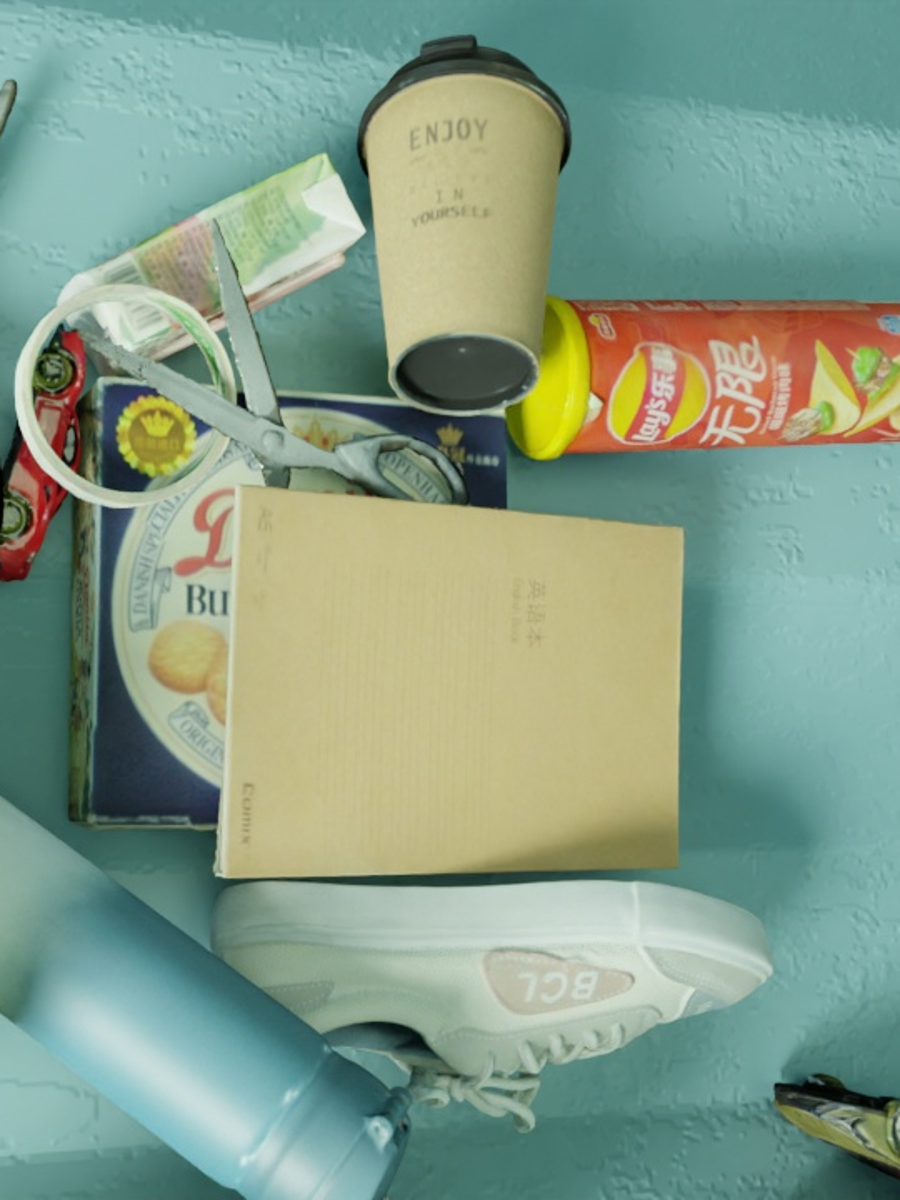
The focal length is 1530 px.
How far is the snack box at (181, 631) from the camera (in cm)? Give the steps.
Opposite edges: (132, 380), (132, 826)
True size across the view ≈ 18.6 cm
Apparent size = 826 - 380 = 446 px
Depth = focal length · true size / apparent size = 1530 · 18.6 / 446 = 63.8 cm
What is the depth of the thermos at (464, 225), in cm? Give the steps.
Opposite edges: (476, 40), (428, 410)
True size across the view ≈ 15.7 cm
Apparent size = √((476 - 428)² + (410 - 40)²) = 373 px
Depth = focal length · true size / apparent size = 1530 · 15.7 / 373 = 64.4 cm
